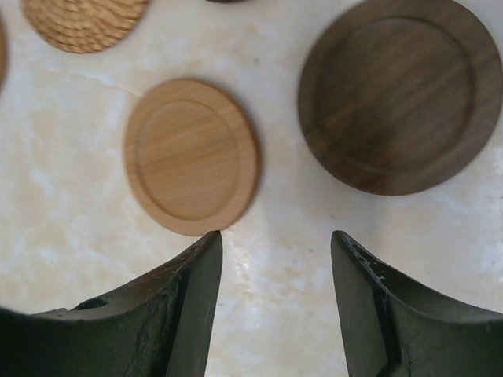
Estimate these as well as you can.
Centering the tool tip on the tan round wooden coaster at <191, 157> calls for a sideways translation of 5.0 cm left.
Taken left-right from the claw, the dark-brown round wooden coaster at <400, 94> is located 5.7 cm right.
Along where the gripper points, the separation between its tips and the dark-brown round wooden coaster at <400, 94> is 5.4 cm.
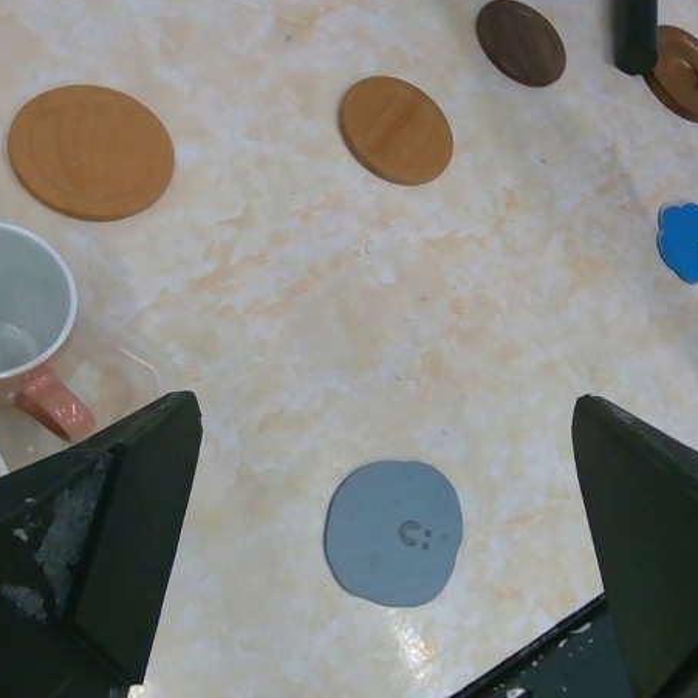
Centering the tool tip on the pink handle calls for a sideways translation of 13.5 cm left.
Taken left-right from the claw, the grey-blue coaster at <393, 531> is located 0.7 cm right.
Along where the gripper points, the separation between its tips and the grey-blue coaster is 7.8 cm.
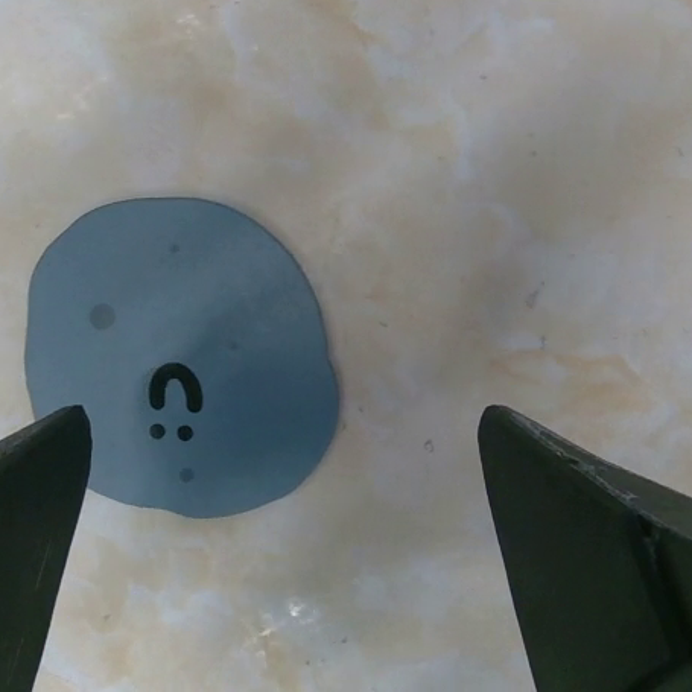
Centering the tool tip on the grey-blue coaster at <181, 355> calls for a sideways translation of 2.8 cm left.
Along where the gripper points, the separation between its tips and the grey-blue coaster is 2.7 cm.
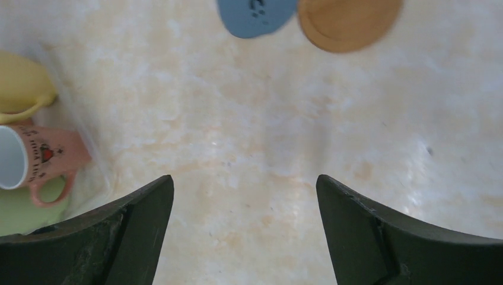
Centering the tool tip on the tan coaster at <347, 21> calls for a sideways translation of 9.2 cm right.
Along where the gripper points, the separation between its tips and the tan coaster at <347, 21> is 15.5 cm.
